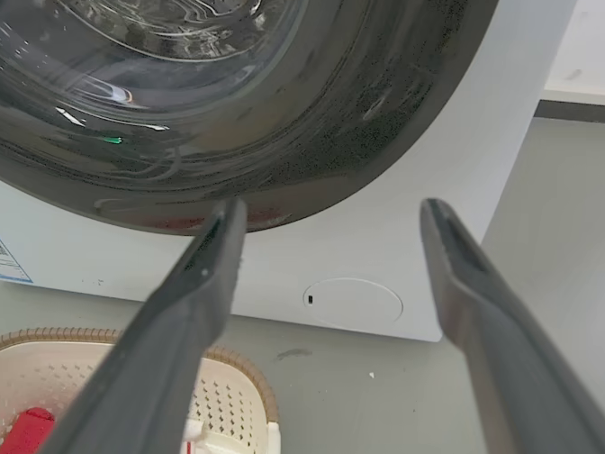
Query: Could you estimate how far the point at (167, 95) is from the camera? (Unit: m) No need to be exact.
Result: 0.36 metres
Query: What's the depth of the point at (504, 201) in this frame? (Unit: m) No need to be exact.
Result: 0.75 metres
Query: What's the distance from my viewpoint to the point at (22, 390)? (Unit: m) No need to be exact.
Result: 0.46 metres
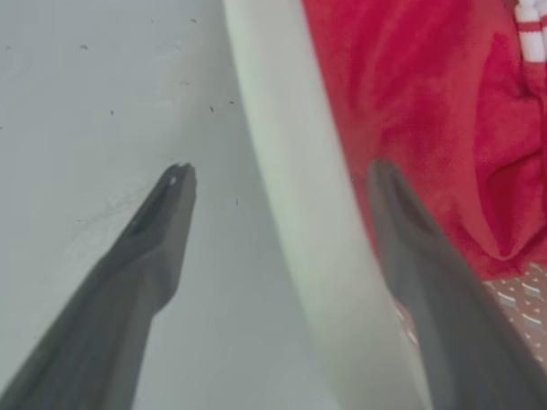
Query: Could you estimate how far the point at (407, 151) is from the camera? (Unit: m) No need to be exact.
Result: 0.16 metres
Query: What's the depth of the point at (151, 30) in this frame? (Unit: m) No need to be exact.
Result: 0.21 metres
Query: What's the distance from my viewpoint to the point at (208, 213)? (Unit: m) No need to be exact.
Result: 0.24 metres
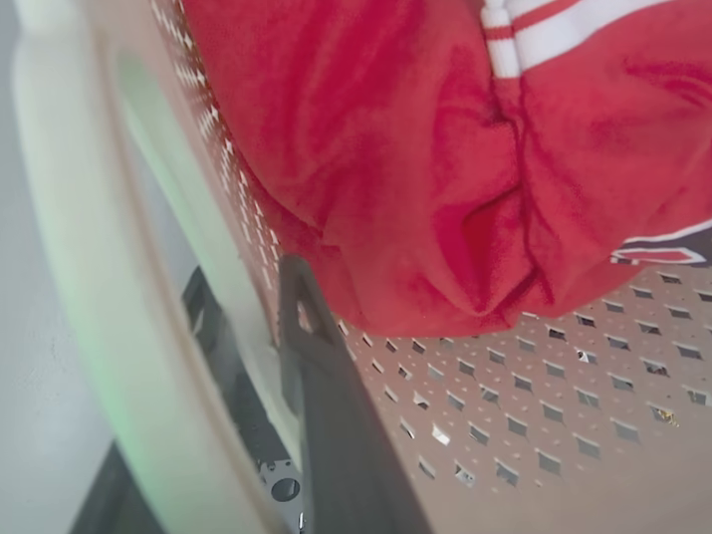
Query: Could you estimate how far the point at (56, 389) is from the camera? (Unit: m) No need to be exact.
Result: 0.48 metres
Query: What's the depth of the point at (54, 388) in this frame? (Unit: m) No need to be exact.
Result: 0.48 metres
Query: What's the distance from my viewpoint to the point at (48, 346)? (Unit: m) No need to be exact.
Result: 0.47 metres
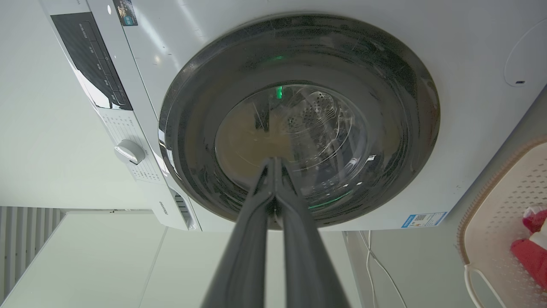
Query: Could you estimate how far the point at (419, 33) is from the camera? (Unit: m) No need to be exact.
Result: 0.29 metres
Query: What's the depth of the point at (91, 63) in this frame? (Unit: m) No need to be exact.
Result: 0.36 metres
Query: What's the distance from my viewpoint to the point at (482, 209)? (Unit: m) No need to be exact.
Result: 0.36 metres
